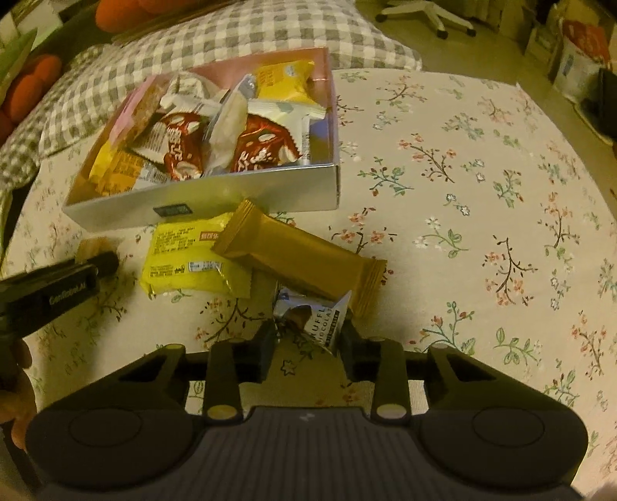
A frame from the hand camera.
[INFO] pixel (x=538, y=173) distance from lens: 20.5 centimeters
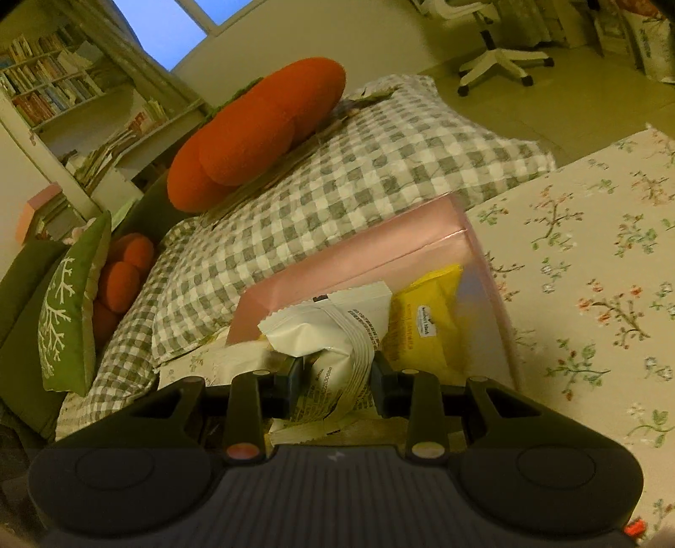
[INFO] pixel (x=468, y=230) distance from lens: 23.3 centimeters
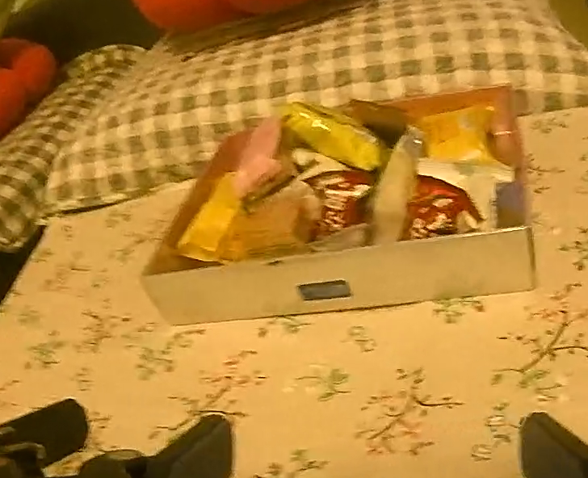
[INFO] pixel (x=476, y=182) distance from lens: 36.3 centimeters
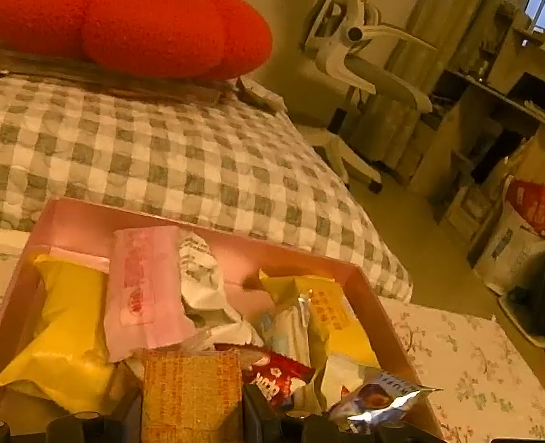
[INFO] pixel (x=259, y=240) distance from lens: 33.2 centimeters
